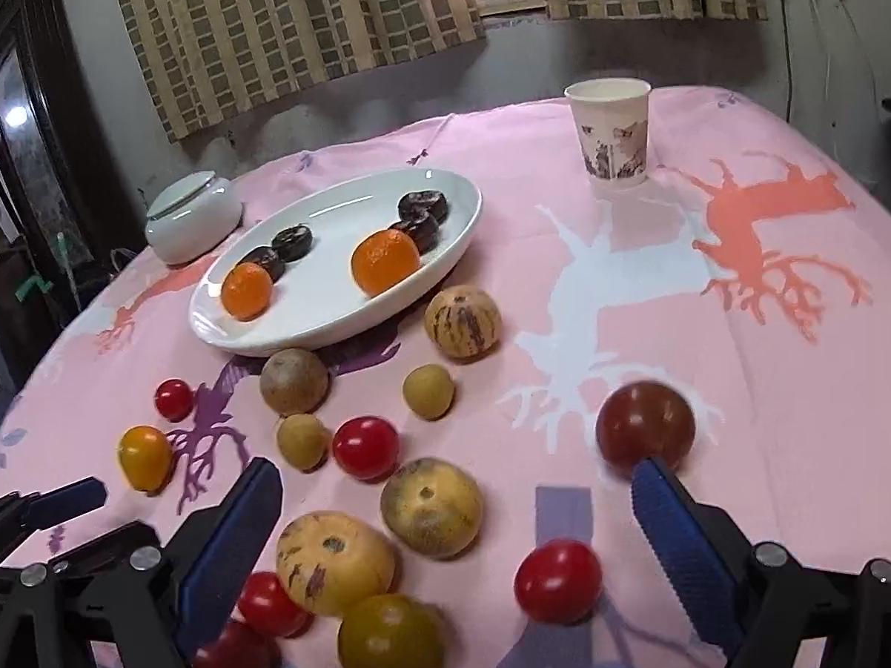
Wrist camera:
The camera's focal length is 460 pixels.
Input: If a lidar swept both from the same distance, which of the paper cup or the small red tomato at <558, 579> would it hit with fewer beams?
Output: The small red tomato.
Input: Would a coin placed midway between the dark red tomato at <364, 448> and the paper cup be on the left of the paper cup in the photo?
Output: Yes.
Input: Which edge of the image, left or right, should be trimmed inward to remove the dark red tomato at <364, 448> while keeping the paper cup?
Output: Left.
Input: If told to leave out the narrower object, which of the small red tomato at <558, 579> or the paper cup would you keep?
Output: The paper cup.
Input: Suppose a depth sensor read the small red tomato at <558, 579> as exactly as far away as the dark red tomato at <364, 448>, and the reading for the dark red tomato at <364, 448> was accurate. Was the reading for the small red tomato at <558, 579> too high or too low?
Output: Too high.
